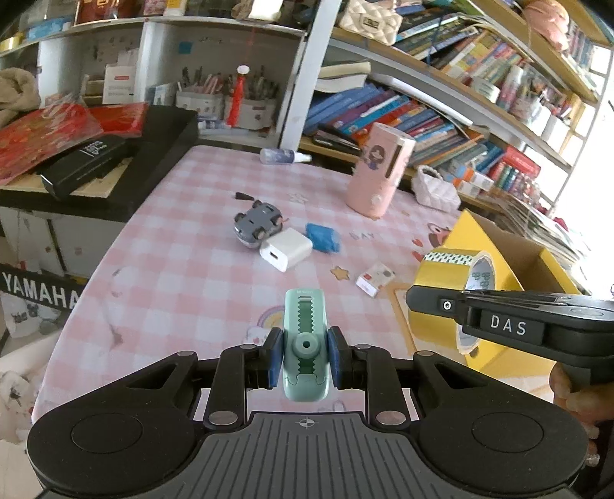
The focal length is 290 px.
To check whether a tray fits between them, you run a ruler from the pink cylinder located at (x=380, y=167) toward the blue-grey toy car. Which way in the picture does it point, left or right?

left

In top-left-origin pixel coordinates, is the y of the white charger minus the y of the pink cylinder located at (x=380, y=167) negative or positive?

positive

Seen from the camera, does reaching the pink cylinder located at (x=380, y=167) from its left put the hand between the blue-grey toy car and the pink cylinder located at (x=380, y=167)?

yes

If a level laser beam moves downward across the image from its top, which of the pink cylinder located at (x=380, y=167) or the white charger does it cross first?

the pink cylinder

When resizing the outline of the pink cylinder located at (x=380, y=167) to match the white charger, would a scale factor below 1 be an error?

no

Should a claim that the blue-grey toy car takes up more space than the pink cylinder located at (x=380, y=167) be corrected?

yes

